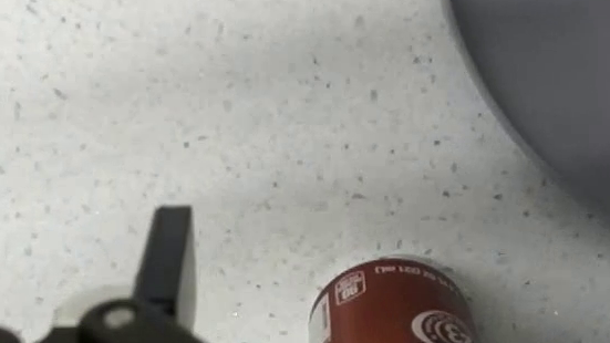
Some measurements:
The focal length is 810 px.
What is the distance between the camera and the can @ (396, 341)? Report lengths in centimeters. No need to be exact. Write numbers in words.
Twenty-four centimetres.

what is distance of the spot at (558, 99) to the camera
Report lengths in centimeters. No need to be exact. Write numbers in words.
Twenty-five centimetres.

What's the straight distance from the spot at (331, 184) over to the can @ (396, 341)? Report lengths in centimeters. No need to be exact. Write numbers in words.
Six centimetres.

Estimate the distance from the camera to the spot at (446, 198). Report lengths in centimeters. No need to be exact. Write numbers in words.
Twenty-eight centimetres.

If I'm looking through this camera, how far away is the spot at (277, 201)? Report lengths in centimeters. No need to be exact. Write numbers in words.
Twenty-eight centimetres.

